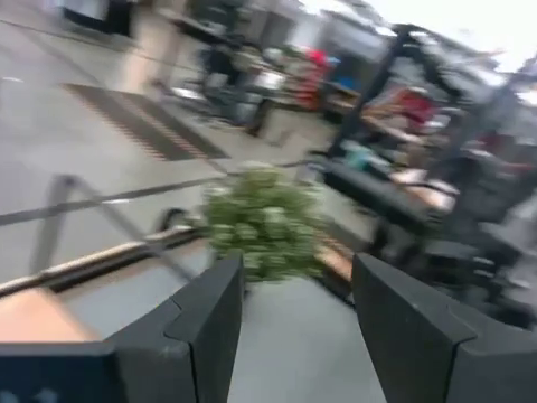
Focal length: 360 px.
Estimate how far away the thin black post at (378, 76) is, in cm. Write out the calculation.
True size ~ 36.3 cm
Opposite edges: (334, 157), (407, 25)
Apparent size = sqrt((407 - 334)**2 + (157 - 25)**2) = 151 px
Distance = focal length * true size / apparent size = 360 * 36.3 / 151 = 86.5 cm
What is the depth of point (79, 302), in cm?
42.9
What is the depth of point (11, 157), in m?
2.007
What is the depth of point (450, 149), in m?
1.037
